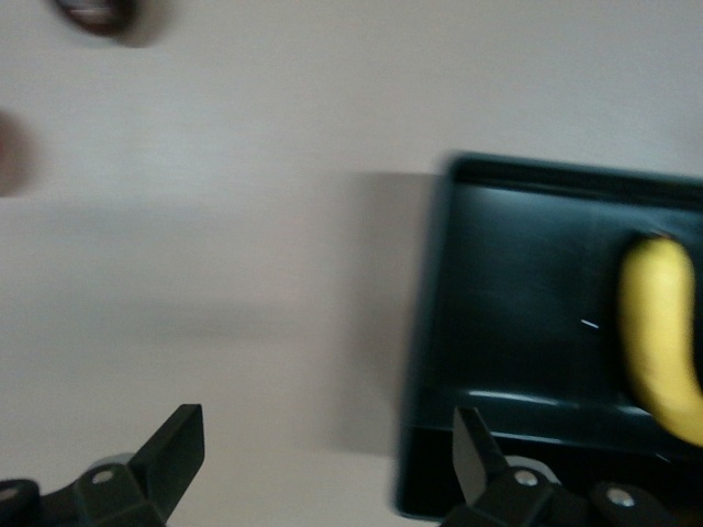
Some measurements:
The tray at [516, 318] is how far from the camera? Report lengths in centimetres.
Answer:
36 centimeters
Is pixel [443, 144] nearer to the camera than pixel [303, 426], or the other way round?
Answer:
pixel [443, 144]
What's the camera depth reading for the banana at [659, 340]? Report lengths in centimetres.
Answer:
32 centimeters
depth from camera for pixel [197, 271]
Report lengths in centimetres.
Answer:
37 centimeters
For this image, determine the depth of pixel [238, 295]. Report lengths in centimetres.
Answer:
37 centimeters
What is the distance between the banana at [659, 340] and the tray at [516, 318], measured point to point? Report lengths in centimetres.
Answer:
10 centimeters
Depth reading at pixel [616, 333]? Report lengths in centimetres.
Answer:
36 centimeters
